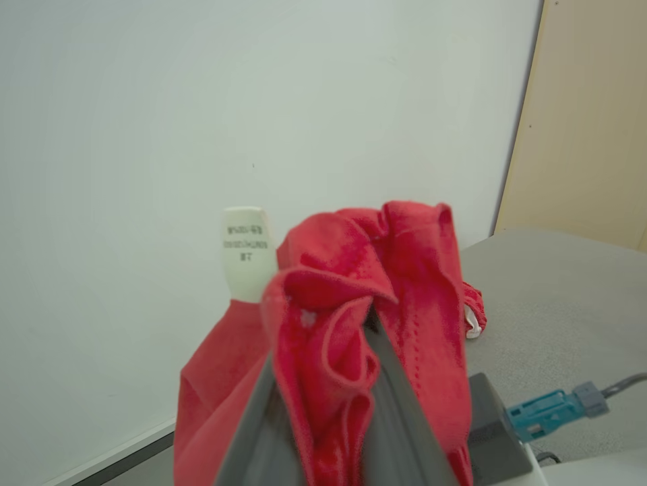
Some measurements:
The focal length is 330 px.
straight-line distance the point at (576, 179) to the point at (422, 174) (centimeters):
71
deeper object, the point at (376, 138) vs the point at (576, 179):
point at (576, 179)
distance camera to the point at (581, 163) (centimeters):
126
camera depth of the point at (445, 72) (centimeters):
104
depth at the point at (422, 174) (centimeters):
109
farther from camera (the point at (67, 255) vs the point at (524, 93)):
point at (524, 93)
